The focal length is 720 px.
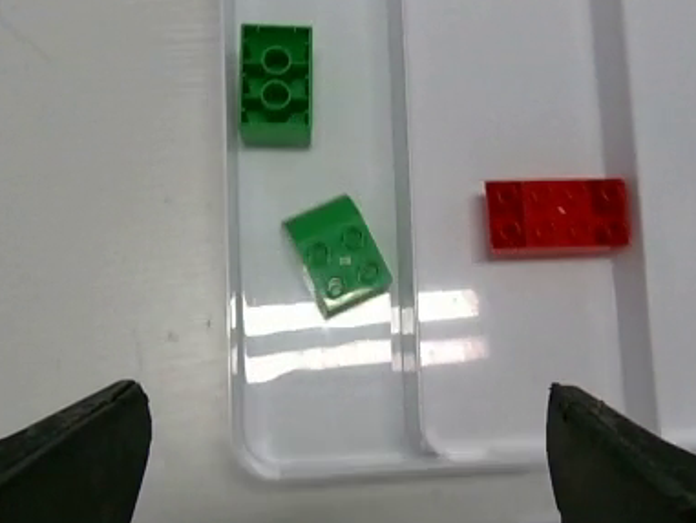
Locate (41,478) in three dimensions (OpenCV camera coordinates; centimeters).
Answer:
(-4.4, 3.1, 10.1)

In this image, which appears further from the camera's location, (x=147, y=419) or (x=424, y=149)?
(x=424, y=149)

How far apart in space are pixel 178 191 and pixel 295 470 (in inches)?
5.39

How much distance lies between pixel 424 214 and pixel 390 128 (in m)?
0.044

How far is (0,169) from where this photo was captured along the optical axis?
1.084ft

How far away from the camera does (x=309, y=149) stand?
33.9 centimetres

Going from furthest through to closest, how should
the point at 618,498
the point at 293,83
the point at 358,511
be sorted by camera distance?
the point at 293,83 → the point at 358,511 → the point at 618,498

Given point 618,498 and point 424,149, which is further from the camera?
point 424,149

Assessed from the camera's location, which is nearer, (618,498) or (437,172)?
(618,498)

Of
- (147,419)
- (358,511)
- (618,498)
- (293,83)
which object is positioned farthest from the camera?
(293,83)

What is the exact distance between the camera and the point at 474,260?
331 mm

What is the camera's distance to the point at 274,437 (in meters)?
0.310

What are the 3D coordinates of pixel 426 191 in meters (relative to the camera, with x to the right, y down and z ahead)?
(0.037, -0.032, 0.337)

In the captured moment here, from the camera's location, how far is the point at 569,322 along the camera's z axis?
328mm

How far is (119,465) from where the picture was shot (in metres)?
0.132

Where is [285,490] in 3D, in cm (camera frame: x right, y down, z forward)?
(-2.7, 10.0, 30.8)

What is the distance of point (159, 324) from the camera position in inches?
12.60

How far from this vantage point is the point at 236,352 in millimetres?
317

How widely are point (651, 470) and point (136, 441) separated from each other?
0.097m

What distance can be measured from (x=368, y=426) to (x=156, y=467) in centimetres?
9.4

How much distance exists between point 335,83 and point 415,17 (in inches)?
2.05

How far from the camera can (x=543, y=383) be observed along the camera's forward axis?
32.1cm

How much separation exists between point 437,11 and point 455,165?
0.254 ft
